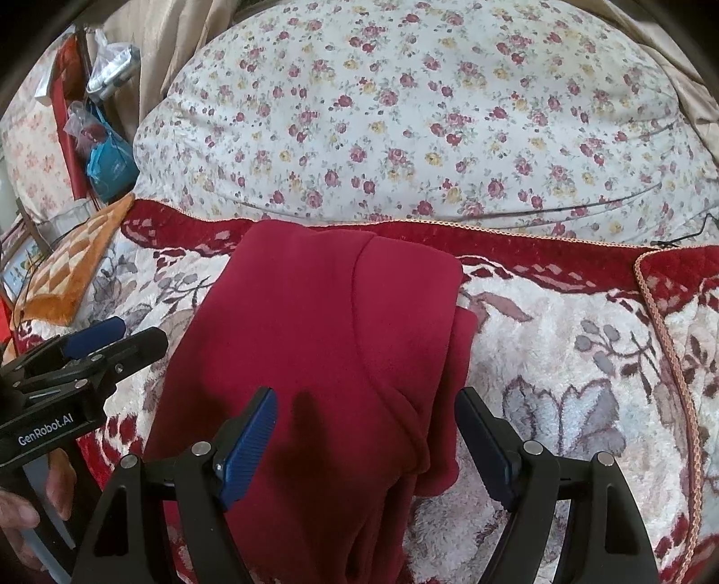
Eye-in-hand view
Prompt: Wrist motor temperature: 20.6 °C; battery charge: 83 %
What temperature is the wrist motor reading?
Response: The wrist motor is reading 20.6 °C.

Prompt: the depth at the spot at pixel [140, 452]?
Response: 171 mm.

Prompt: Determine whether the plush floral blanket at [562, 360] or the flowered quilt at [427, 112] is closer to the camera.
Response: It's the plush floral blanket.

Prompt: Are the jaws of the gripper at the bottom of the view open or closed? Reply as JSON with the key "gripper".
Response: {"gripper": "open"}

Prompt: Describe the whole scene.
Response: A folded piece of deep red fabric sits on a plush blanket with a flower and leaf pattern, with black gripper fingers in front of it. Behind it is a large mound covered in white cloth with small flowers, and beige curtains hang at the back. On the left are a second gripper with a hand by it, an orange and cream cushion, and some hanging plastic bags.

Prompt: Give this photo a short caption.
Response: Folded red fabric on a floral blanket

